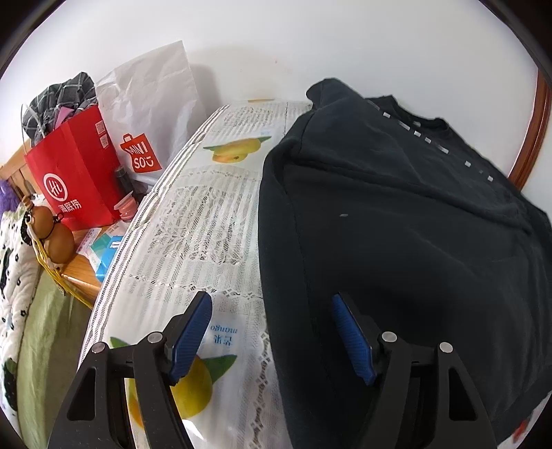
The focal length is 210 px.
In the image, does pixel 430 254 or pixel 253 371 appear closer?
pixel 253 371

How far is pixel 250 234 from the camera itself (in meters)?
0.159

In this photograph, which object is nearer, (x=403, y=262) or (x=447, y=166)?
(x=403, y=262)

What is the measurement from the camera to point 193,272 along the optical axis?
13.8 cm

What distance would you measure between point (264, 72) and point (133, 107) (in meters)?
0.267

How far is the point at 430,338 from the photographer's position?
0.097 m

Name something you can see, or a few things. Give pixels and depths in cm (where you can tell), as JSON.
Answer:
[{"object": "black sweatshirt", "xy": [397, 225], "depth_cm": 15.3}, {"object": "red paper bag", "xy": [72, 180]}, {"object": "white Miniso bag", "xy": [148, 114], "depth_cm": 28.9}]

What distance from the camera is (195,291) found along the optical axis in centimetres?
12.9

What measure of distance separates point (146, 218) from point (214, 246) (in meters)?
0.080

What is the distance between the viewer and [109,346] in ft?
0.318

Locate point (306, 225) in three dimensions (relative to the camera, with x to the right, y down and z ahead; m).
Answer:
(0.025, -0.010, 0.152)

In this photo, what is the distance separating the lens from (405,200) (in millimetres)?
176

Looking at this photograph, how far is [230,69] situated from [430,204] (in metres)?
0.437

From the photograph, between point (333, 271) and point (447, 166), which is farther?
point (447, 166)

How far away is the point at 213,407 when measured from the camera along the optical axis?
0.277 ft

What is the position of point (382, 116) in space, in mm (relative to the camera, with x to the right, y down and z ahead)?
(178, -201, 269)

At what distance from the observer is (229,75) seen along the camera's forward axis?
0.342 metres

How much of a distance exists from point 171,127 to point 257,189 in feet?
0.963
